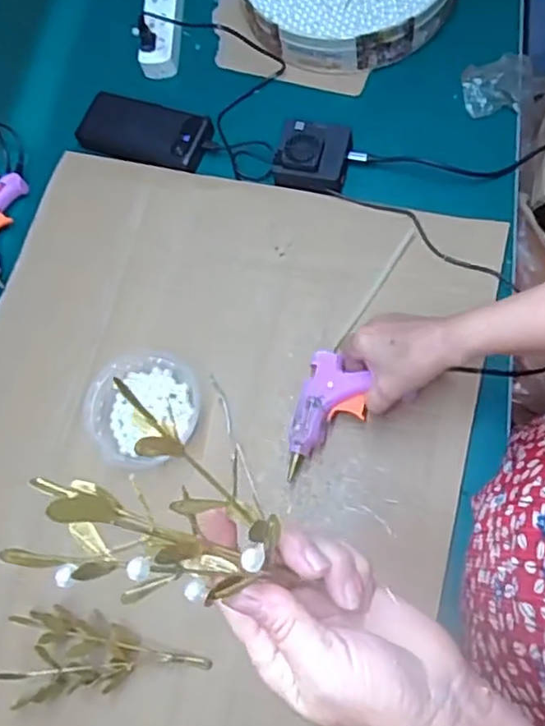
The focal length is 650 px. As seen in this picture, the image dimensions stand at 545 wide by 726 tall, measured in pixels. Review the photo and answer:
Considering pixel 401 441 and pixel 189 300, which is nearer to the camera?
pixel 401 441

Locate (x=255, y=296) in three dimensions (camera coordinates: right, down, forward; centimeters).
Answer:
(-1.8, -7.2, 68.8)

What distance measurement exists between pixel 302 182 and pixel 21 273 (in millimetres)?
319

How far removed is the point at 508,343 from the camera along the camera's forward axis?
0.497 m

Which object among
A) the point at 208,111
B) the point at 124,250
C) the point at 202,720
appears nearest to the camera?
the point at 202,720

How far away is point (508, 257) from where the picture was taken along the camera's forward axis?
651 millimetres

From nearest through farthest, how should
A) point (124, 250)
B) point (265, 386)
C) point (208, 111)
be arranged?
point (265, 386) → point (124, 250) → point (208, 111)

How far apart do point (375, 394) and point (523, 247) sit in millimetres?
267

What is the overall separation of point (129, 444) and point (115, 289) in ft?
0.611

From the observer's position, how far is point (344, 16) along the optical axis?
2.534 ft

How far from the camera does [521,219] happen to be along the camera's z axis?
673mm

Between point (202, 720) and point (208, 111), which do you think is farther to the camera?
point (208, 111)

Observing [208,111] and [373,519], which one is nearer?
[373,519]

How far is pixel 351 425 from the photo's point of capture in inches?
24.60

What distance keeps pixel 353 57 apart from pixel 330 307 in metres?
0.313

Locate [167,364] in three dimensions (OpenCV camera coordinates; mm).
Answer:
(-103, -1, 653)

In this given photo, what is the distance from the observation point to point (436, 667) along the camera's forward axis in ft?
1.032

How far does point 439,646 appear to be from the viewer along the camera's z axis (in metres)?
0.323

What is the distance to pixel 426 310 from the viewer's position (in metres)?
0.660

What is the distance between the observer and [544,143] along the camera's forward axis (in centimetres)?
71.2

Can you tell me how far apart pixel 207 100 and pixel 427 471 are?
556 mm

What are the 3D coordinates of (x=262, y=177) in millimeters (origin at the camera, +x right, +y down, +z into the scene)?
(-11, -212, 729)

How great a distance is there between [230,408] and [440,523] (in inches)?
8.78
